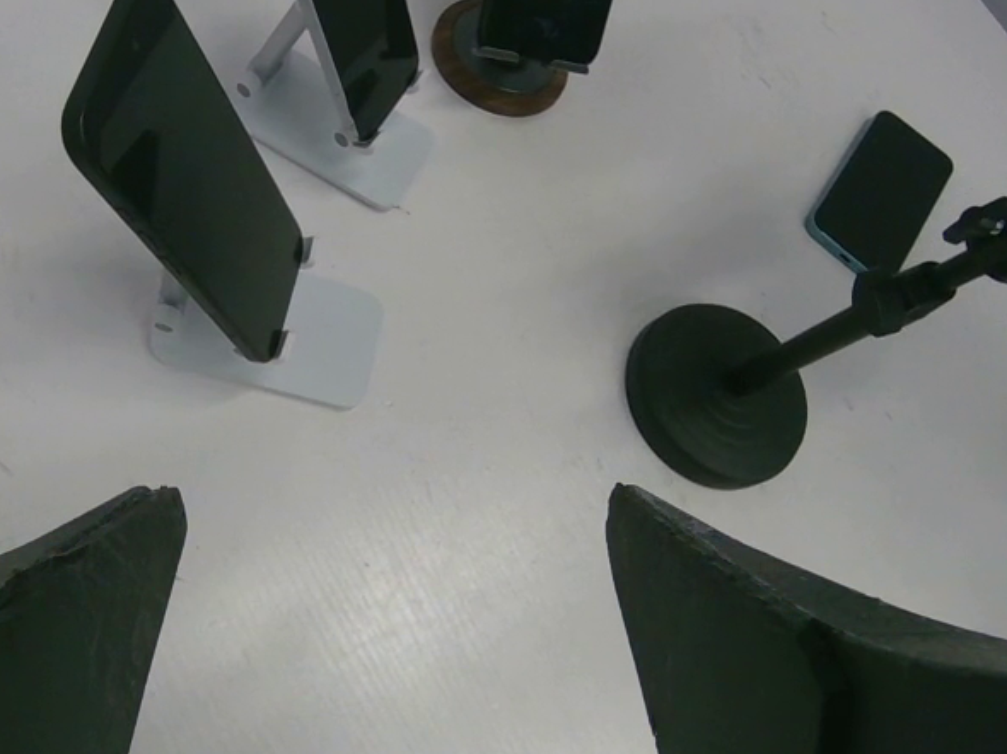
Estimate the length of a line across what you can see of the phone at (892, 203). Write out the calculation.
Actual size ≈ 7.1 cm
Edges: (838, 170), (924, 223)
Size in the image = √((924 - 838)² + (223 - 170)²) = 101 px
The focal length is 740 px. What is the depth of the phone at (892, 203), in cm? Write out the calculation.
Distance = focal length · actual size / size in the image = 740 · 7.1 / 101 = 52.0 cm
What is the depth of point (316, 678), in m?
0.330
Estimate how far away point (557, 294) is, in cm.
42.6
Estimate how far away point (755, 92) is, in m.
0.522
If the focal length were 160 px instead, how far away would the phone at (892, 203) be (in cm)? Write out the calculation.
Distance = focal length · actual size / size in the image = 160 · 7.1 / 101 = 11.2 cm
